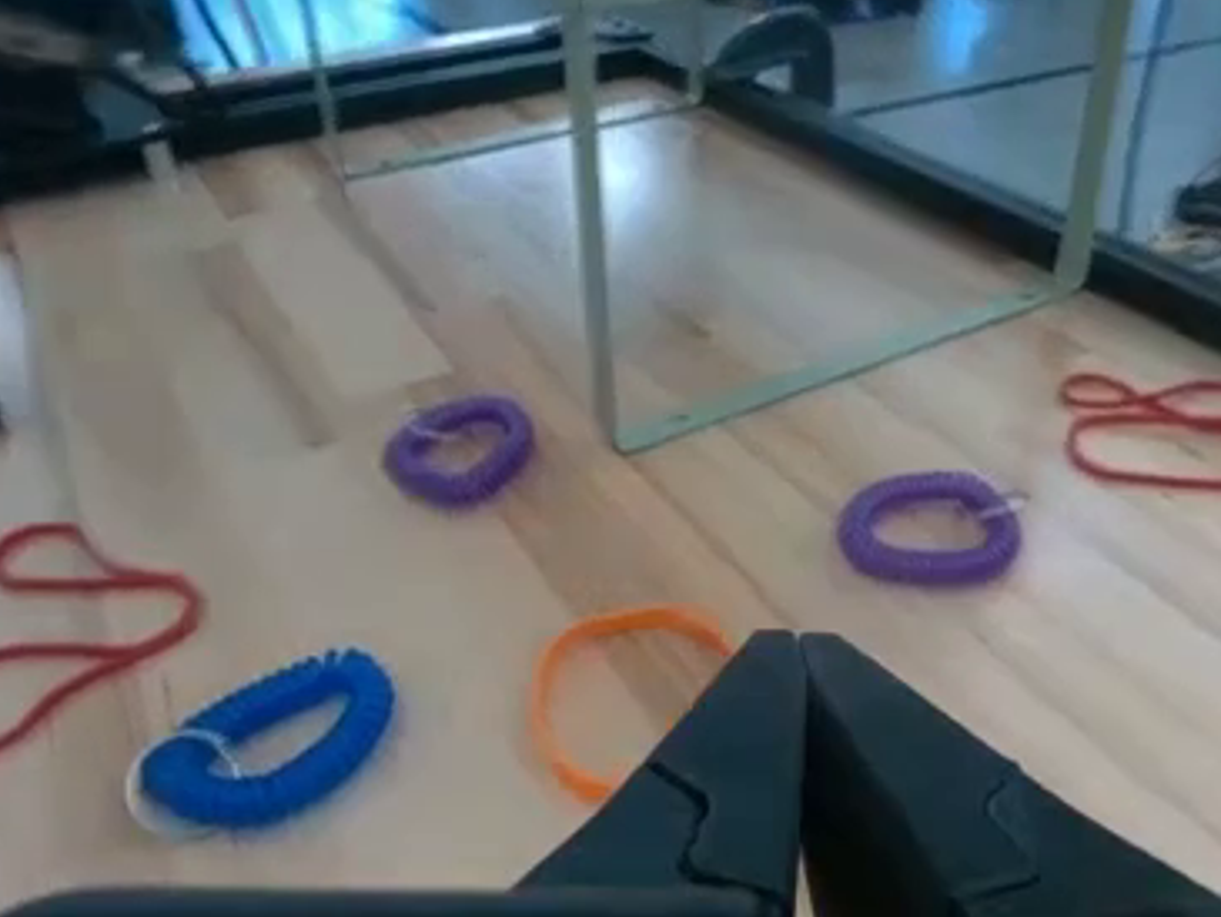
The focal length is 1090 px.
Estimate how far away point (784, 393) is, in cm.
39.3
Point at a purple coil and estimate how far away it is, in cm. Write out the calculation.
Location: (931, 567)
Endpoints: (837, 528), (1018, 528)
Apparent span = 1018 - 837 = 181 px
Physical span ≈ 5.3 cm
Distance = focal length * physical span / apparent span = 1090 * 5.3 / 181 = 31.9 cm
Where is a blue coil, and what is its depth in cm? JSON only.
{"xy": [232, 801], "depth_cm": 24.0}
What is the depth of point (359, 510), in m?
0.342
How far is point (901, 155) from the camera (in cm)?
55.0
